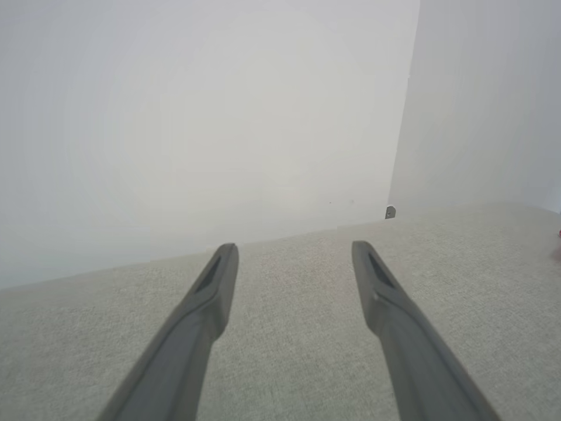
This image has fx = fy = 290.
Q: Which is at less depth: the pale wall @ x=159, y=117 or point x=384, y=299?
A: point x=384, y=299
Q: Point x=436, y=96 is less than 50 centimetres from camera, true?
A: No
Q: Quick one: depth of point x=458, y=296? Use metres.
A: 0.247
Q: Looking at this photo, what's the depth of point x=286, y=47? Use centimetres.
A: 47.0
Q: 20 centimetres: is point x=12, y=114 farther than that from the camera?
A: Yes
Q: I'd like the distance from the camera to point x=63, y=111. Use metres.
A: 0.414
